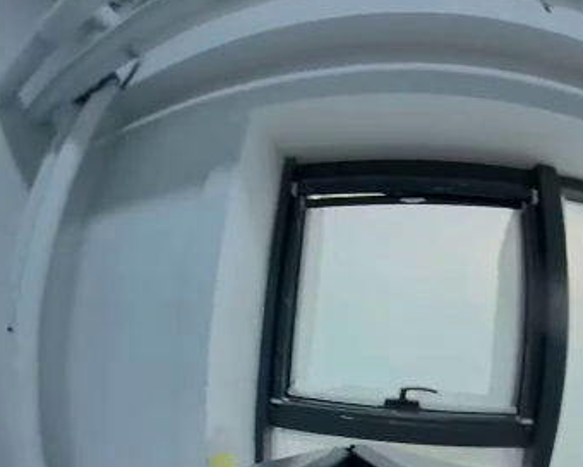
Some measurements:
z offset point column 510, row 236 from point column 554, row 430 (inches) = 13.7
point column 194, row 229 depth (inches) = 27.4
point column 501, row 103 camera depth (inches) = 21.6
